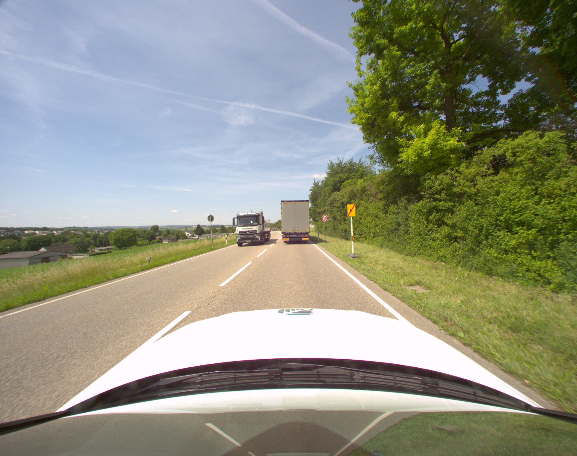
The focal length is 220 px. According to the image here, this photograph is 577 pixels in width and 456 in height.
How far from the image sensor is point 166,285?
630 cm

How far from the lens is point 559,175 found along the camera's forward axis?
5.10m

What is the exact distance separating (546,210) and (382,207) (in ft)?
28.7

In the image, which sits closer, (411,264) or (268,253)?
(411,264)

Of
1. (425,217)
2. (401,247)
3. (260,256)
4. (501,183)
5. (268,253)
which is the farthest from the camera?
(268,253)

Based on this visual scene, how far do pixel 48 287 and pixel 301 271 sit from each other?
8774 mm

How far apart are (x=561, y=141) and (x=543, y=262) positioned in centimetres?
362

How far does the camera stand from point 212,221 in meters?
19.7

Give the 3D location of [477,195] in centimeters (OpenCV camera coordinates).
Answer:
(613, -101, 714)

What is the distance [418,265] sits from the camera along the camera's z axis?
289 inches

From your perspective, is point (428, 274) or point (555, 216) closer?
point (555, 216)

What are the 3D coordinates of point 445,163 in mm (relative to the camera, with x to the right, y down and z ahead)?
(6597, -2703, 9284)

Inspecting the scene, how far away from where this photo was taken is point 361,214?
1733cm

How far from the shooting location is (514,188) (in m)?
5.55

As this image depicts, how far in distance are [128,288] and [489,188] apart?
11054 millimetres

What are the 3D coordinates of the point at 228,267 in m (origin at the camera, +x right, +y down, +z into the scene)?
(-2.57, 1.63, 8.66)

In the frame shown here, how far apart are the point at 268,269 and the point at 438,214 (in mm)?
7267

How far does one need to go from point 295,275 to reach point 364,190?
13.5 meters

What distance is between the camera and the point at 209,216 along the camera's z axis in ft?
64.6

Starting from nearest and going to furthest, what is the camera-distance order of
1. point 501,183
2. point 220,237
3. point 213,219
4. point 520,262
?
point 520,262, point 501,183, point 213,219, point 220,237

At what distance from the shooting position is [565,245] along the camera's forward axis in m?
4.44

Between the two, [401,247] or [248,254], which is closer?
[401,247]

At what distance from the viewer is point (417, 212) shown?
9.49 meters
